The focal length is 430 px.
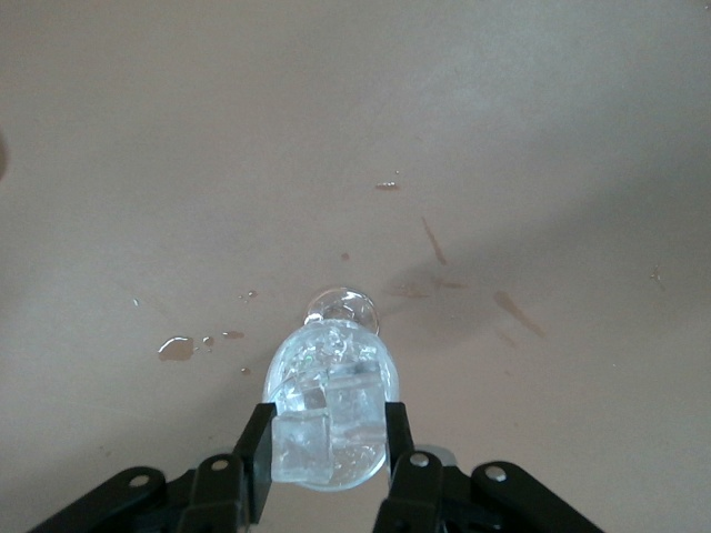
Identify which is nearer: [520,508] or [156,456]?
[520,508]

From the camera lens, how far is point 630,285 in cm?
39.2

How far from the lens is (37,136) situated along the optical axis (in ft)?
1.226

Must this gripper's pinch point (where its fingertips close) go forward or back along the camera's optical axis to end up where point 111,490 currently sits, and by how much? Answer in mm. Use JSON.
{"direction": "back", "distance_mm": 60}

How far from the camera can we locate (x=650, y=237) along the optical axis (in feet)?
1.268

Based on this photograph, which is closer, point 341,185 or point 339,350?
point 339,350

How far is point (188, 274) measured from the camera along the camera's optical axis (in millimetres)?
390

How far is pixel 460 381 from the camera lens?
0.404 metres

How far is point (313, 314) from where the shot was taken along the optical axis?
393mm

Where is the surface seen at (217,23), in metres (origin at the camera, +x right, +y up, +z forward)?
(-0.120, 0.209, 0.363)

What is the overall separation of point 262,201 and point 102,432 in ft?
0.889

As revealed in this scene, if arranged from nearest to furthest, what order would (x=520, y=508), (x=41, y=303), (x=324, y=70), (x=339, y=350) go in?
(x=520, y=508) < (x=339, y=350) < (x=324, y=70) < (x=41, y=303)

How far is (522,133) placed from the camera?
37.5 centimetres

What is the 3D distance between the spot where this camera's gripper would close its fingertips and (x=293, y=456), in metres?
0.018

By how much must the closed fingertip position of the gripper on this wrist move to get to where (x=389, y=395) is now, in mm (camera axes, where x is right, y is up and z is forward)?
(24, 8, 11)

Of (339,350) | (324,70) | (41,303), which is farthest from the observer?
(41,303)

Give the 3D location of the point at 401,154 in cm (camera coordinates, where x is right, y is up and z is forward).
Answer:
(3.8, 10.0, 37.8)

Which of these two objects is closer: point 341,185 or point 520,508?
point 520,508

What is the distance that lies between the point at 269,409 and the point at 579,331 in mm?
343

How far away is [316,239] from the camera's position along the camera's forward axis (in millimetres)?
387

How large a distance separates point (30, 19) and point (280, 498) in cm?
48.3

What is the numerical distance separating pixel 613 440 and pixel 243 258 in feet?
1.287

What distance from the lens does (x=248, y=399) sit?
405 millimetres

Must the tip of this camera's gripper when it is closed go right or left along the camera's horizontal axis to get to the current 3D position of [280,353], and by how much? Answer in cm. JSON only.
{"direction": "left", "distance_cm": 2.1}

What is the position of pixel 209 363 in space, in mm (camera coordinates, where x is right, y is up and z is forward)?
(-139, -89, 400)

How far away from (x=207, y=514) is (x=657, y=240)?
0.432m

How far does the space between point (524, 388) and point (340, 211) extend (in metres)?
0.239
